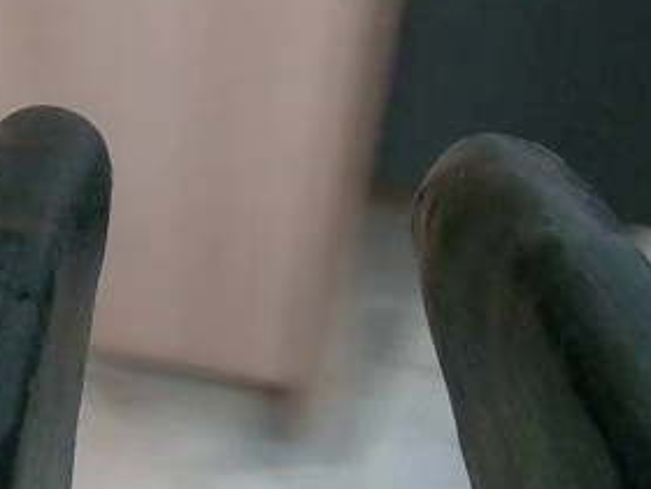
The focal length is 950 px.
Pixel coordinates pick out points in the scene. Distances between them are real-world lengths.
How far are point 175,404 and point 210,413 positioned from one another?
0.125 feet

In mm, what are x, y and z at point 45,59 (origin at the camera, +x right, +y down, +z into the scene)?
(-212, -139, 691)

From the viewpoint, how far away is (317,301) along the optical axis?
33.34 inches

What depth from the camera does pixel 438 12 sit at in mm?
837

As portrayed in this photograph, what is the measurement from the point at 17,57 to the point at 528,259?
2.220 ft

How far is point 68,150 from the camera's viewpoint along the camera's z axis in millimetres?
93

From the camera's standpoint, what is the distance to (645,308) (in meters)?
0.073

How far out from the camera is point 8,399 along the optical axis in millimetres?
58

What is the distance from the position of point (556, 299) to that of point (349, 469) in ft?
3.067

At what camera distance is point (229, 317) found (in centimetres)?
87.3

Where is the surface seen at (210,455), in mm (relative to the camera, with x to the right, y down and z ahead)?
(-117, 210, 969)

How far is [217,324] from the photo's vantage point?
882 millimetres

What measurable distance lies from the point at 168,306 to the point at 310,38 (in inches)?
12.63

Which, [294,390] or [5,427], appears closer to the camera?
[5,427]

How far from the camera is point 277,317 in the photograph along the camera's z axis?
2.842 feet

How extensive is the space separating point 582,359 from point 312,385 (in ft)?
2.852

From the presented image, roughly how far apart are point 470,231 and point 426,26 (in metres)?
0.779

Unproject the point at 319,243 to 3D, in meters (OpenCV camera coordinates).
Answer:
(-0.006, -0.001, 0.803)

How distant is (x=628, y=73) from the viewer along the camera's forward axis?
2.859ft
